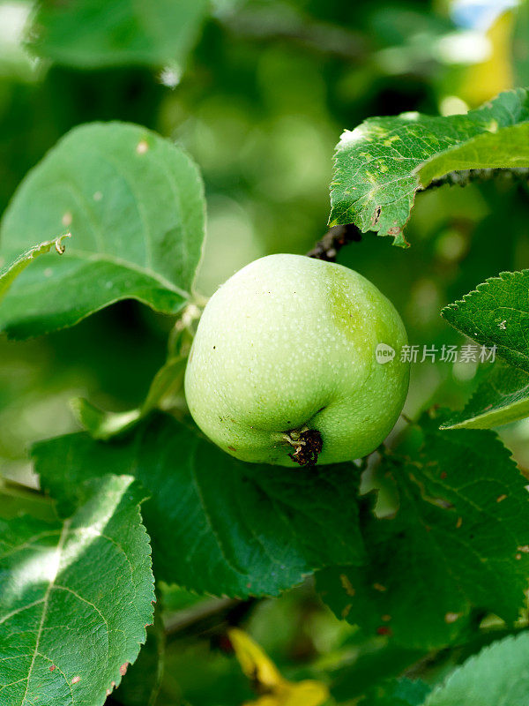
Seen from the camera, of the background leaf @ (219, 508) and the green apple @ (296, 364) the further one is the background leaf.
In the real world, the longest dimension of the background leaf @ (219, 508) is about 10.8 cm.
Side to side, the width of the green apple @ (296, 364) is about 5.9 cm.
